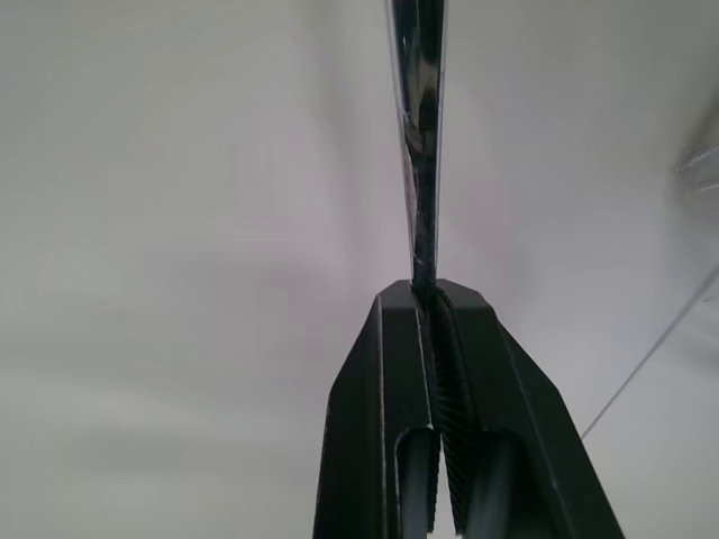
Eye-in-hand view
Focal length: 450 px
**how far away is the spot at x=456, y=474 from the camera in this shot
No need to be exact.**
It's about 7 cm away.

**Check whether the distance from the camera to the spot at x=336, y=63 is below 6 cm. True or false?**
false

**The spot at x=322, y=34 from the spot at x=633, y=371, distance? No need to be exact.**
I'd say 21 cm.

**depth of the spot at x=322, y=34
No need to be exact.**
Roughly 11 cm.

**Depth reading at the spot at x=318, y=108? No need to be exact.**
That's 11 cm.

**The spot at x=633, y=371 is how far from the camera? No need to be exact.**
22 cm or so.

